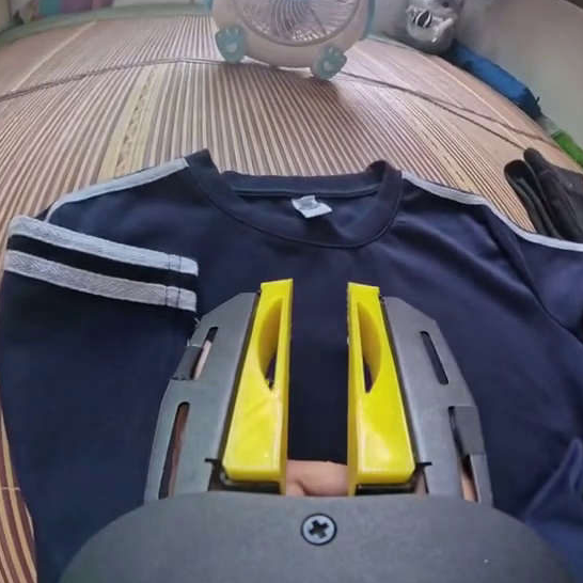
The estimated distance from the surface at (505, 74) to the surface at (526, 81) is 6.0 inches.
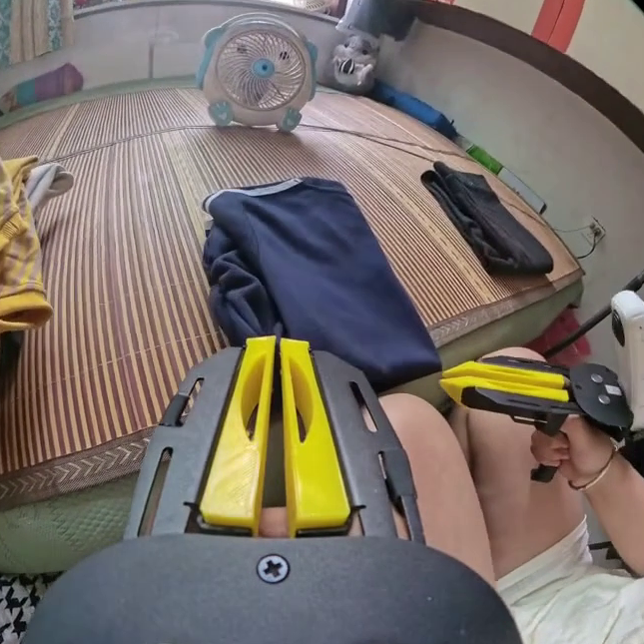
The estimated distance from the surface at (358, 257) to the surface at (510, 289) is 15.5 inches.
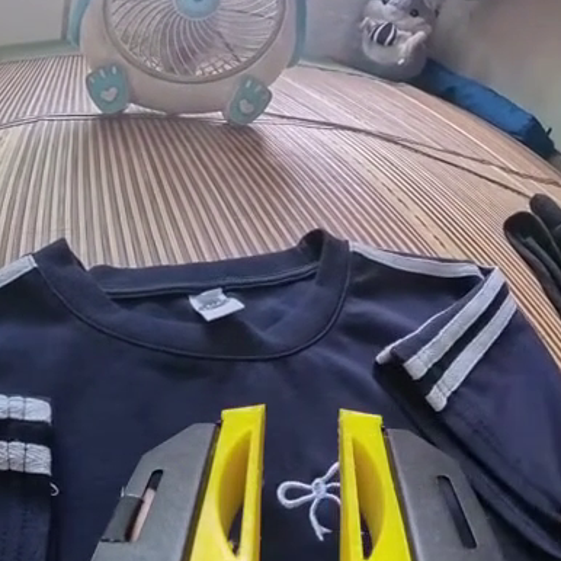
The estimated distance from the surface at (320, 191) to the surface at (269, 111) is 13.2 inches.
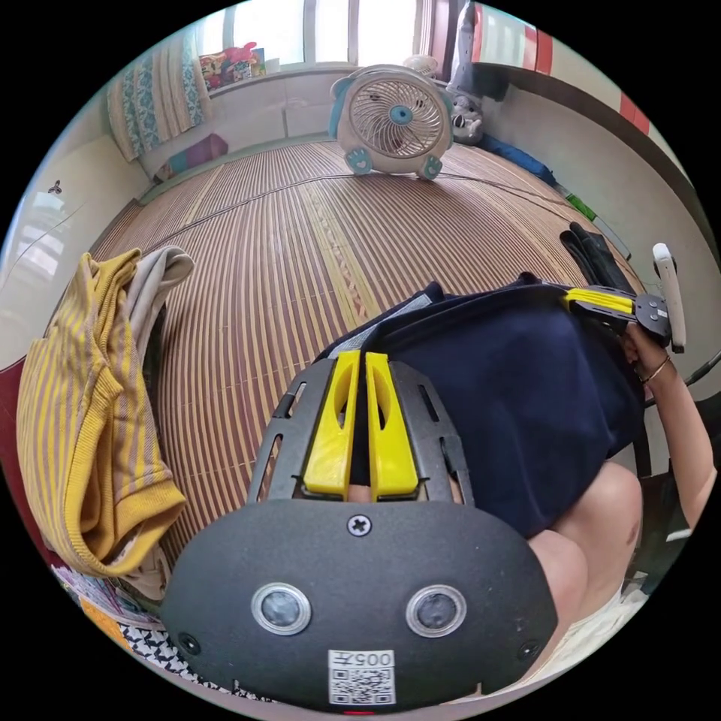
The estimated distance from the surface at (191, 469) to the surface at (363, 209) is 18.7 inches.
